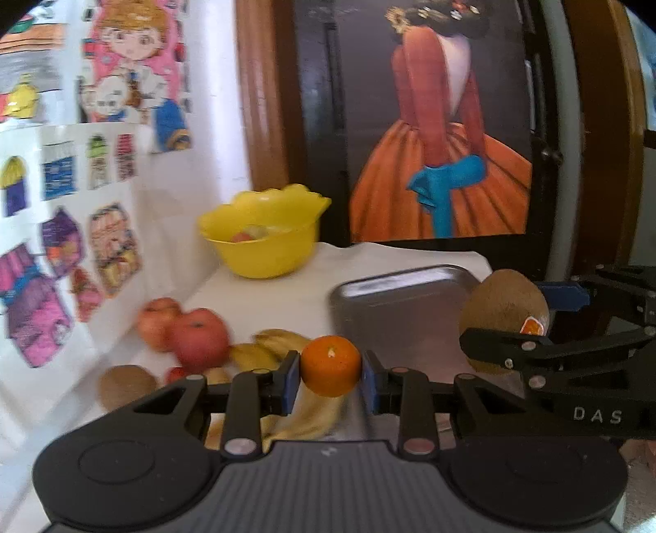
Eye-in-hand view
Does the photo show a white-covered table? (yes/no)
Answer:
Yes
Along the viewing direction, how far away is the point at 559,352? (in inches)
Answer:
3.8in
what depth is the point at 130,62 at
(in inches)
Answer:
10.4in
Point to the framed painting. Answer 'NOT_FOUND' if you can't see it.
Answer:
439,135
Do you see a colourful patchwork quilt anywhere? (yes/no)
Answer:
No
